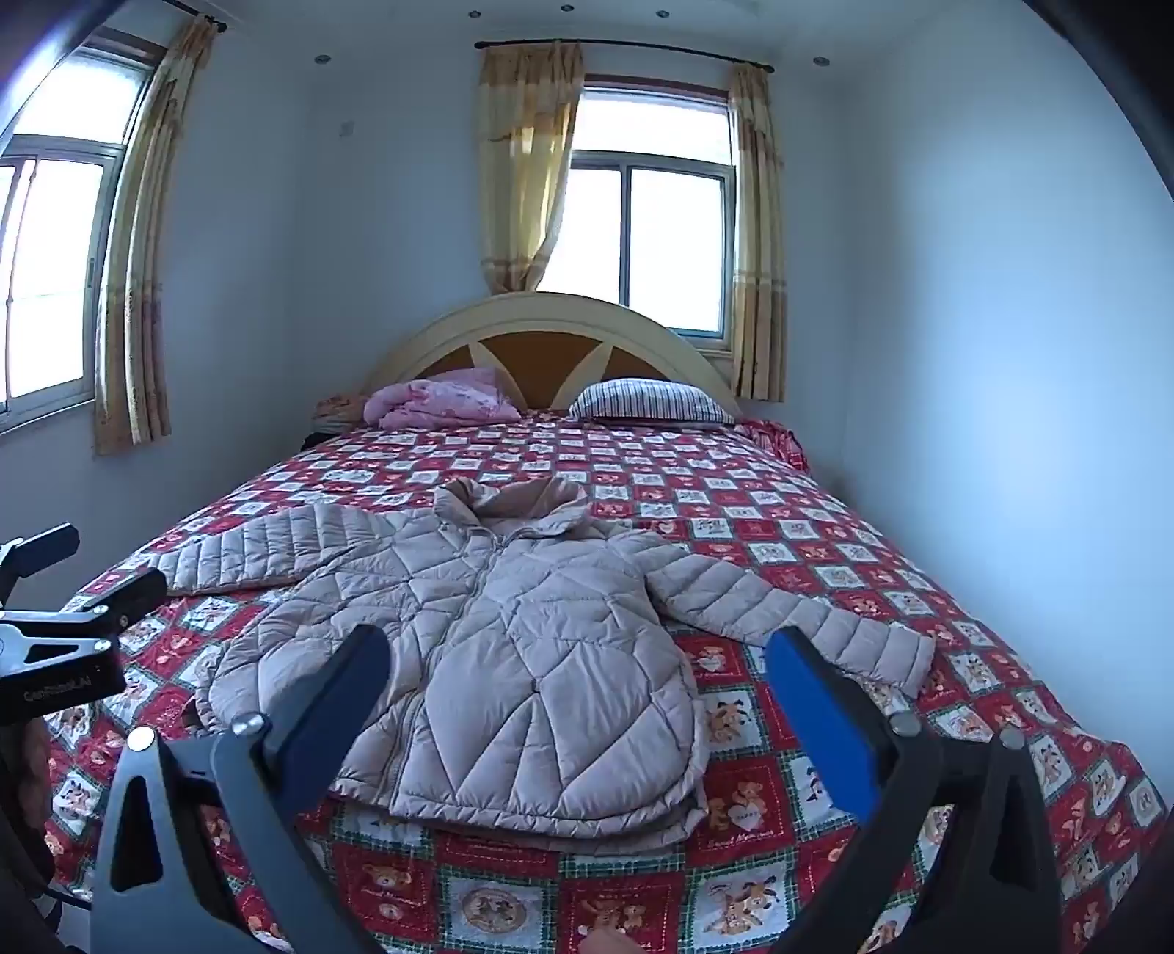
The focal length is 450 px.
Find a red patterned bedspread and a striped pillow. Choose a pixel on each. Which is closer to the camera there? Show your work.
Red patterned bedspread: at (792, 829), depth ~ 23.5 cm
Striped pillow: at (621, 398), depth ~ 173.0 cm
Comparison: 23.5 < 173.0
Closer: red patterned bedspread
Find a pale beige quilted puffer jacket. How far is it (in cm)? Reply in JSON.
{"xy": [540, 710], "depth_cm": 31.1}
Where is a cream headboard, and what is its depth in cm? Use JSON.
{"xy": [552, 343], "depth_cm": 200.9}
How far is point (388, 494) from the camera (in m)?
0.98
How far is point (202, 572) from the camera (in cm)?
51.2
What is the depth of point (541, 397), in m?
2.10
